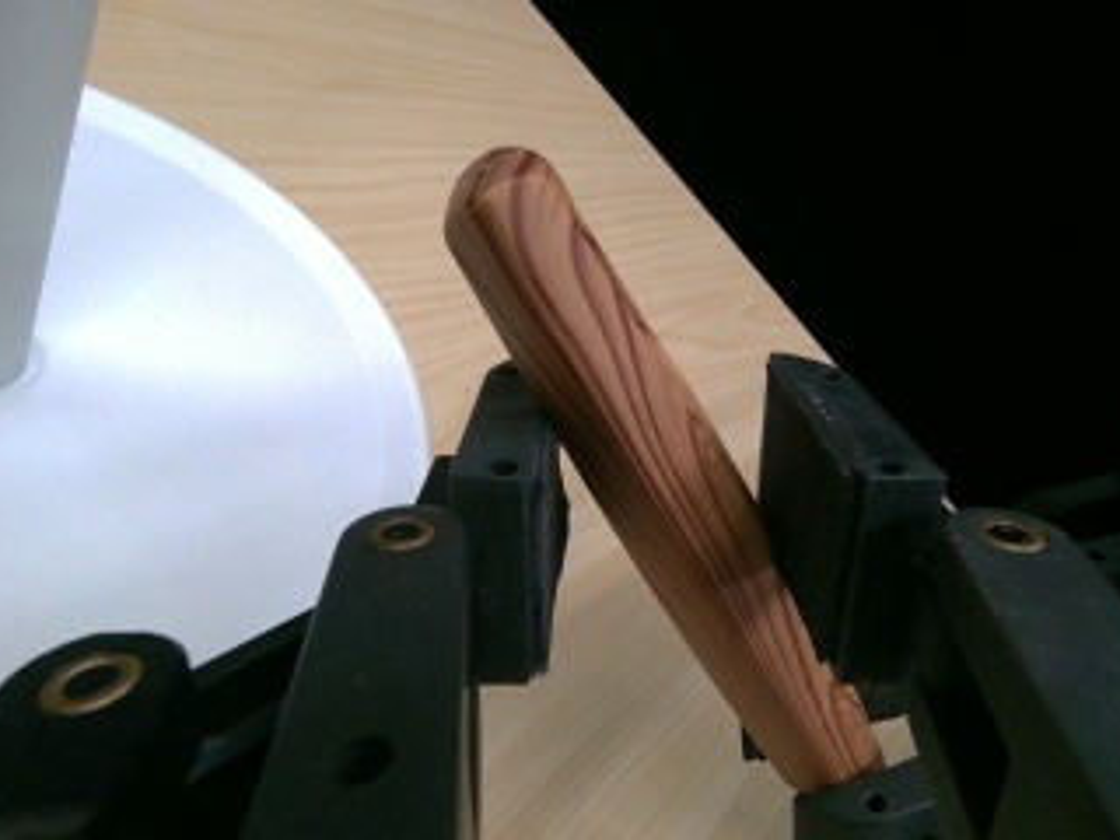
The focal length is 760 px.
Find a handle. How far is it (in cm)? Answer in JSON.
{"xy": [649, 456], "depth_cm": 9.7}
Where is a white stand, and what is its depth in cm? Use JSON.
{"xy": [124, 495], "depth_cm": 16.3}
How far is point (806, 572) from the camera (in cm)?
9.3
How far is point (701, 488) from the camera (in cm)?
10.0
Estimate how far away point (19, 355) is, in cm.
15.9
